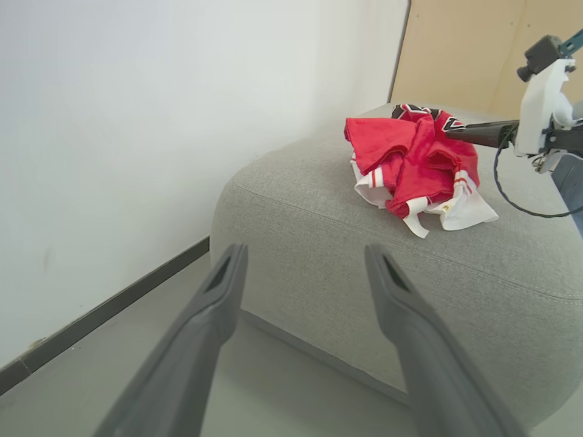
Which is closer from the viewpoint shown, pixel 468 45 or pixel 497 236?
pixel 497 236

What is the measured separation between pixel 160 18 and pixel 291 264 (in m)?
0.506

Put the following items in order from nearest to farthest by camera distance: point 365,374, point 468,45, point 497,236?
point 497,236 → point 365,374 → point 468,45

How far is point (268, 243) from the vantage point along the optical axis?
17.01 inches

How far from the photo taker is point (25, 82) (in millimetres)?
423

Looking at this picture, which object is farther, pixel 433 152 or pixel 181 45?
pixel 181 45

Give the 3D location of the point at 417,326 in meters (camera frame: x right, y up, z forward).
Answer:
(0.032, -0.027, 0.070)

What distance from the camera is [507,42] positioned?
1.488 meters

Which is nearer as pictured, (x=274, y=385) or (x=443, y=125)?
(x=443, y=125)

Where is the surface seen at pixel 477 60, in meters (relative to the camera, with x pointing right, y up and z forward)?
(1.049, 0.896, 1.581)

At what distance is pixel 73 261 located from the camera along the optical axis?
552 millimetres

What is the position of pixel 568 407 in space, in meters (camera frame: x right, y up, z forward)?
(0.522, -0.358, 0.475)

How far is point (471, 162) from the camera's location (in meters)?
0.337

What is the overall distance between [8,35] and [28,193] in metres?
0.216

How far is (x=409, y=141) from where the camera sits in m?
0.366

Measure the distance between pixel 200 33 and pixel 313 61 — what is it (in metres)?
0.500

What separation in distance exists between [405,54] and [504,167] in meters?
1.548

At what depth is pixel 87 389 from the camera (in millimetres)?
511

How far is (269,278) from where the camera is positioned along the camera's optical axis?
449 millimetres

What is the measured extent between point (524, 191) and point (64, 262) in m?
0.787

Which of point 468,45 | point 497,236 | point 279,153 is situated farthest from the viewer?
point 468,45

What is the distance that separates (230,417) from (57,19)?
2.175 ft

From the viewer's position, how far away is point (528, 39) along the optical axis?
142.4cm
